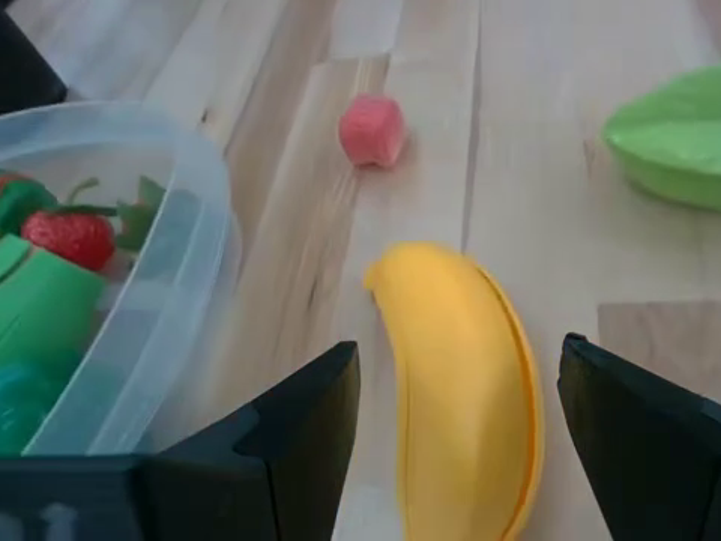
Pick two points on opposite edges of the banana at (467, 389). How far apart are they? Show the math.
Actual size: about 3.5 cm
Opposite edges: (396, 400), (536, 379)
Size in pixels = sqrt((536 - 396)^2 + (400 - 379)^2) = 142 px
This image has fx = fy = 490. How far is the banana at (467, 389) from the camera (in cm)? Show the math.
Depth = focal length * actual size / size in pixels = 490 * 3.5 / 142 = 12.1 cm
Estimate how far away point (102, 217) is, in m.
0.20
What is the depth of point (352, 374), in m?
0.10
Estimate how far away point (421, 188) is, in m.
0.19
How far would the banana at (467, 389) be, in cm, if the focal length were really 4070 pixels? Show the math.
Depth = focal length * actual size / size in pixels = 4070 * 3.5 / 142 = 100.3 cm
